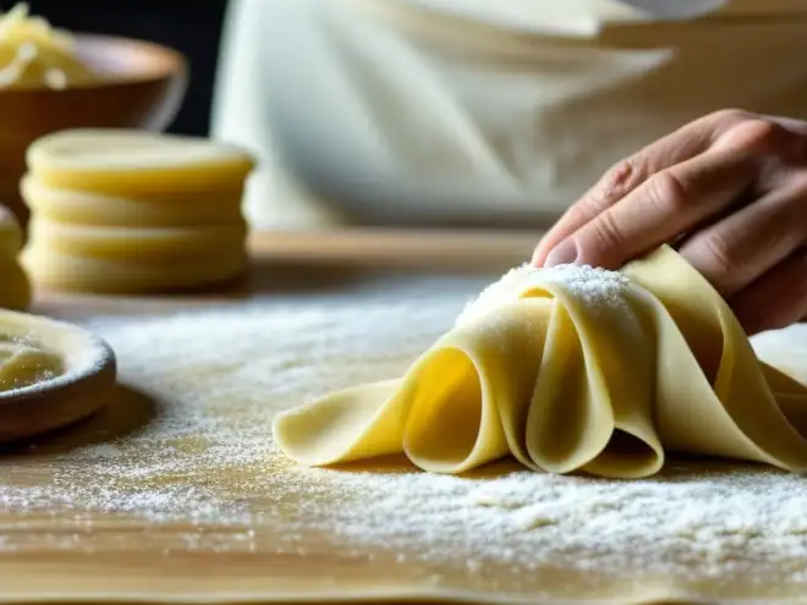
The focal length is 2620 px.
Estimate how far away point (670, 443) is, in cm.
107.1
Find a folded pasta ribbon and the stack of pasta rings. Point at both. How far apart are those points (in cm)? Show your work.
Folded pasta ribbon: at (589, 388), depth ≈ 105.6 cm
Stack of pasta rings: at (135, 212), depth ≈ 132.1 cm
Offset in the image plane ≈ 24.7 cm
Depth offset = 132.1 - 105.6 = 26.5 cm
Total distance = √(offset in the image plane² + depth offset²) = √(24.7² + 26.5²) = 36.2 cm
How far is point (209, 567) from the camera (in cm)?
94.7
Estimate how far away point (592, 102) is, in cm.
145.2
